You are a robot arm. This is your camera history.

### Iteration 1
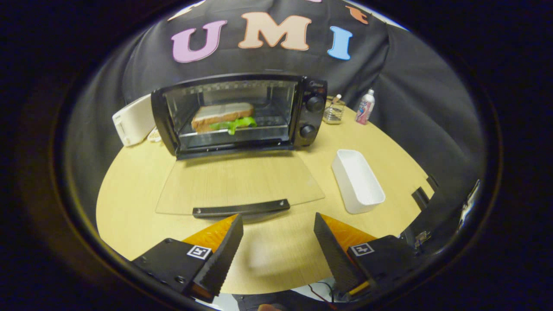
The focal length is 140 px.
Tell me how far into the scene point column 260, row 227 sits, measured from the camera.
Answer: about 0.193 m
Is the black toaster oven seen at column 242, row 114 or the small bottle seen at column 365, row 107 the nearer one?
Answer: the black toaster oven
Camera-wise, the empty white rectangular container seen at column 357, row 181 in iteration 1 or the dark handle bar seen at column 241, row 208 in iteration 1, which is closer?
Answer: the dark handle bar

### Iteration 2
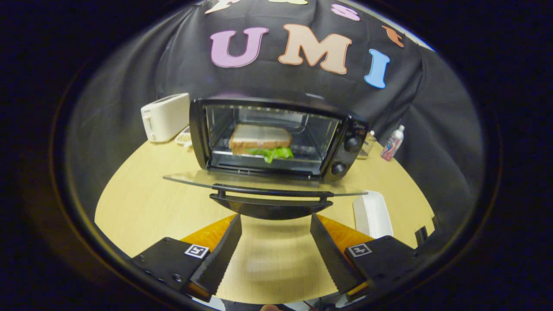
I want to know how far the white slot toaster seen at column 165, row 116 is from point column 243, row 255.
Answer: about 0.484 m
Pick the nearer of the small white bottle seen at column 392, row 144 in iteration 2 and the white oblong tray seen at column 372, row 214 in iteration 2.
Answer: the white oblong tray
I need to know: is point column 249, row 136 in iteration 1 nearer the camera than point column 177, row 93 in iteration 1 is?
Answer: no
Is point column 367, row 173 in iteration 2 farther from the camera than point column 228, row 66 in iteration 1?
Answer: no
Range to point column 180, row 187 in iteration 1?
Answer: about 0.221 m
